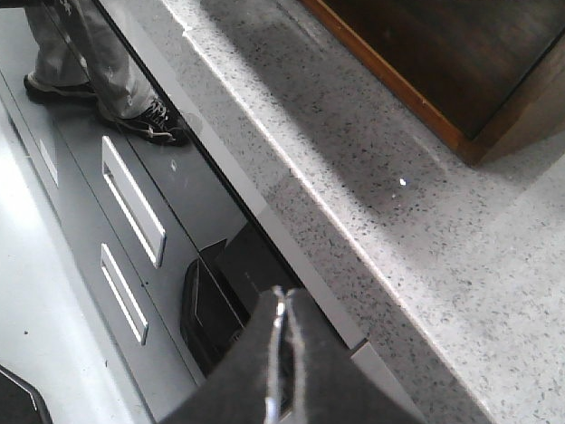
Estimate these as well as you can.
What is the distance between the camera and point [358, 245]?
A) 138 millimetres B) 224 millimetres
=> B
What is the range offset of point [541, 38] behind point [225, 362]?
A) 48 millimetres B) 158 millimetres C) 26 millimetres D) 87 millimetres
=> B
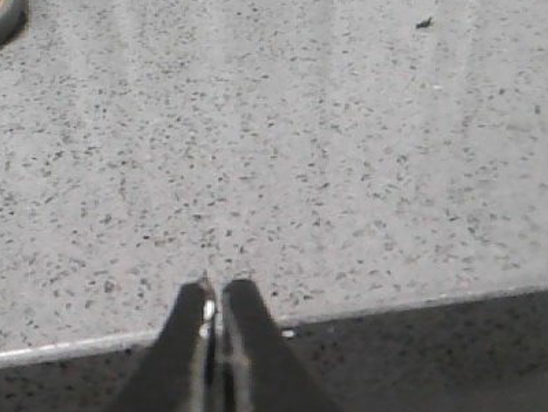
What is the distance between the camera and point [144, 272]?
A) 181 millimetres B) 83 millimetres C) 18 millimetres D) 38 millimetres
=> A
What is the range offset of point [541, 209] behind point [198, 290]?
A) 192 millimetres B) 420 millimetres C) 88 millimetres
=> C
